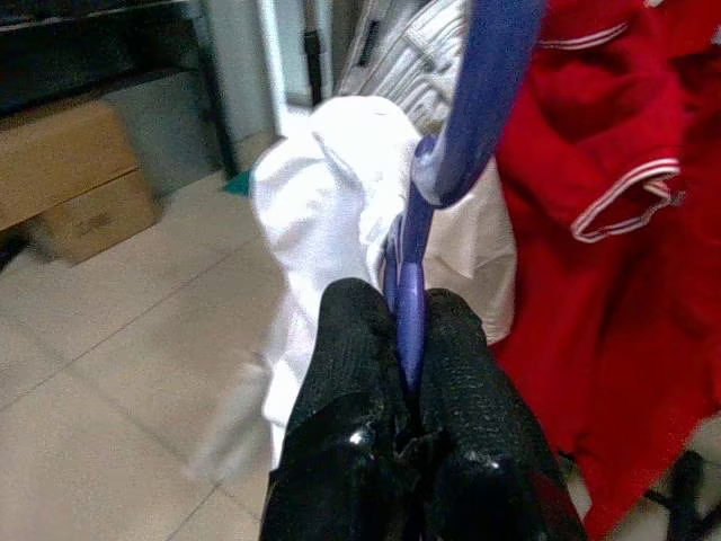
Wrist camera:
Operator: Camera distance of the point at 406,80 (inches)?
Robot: It's 16.0 inches away.
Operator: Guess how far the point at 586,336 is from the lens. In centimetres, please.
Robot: Its depth is about 52.5 centimetres.
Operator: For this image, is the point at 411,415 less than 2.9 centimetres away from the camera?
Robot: No.
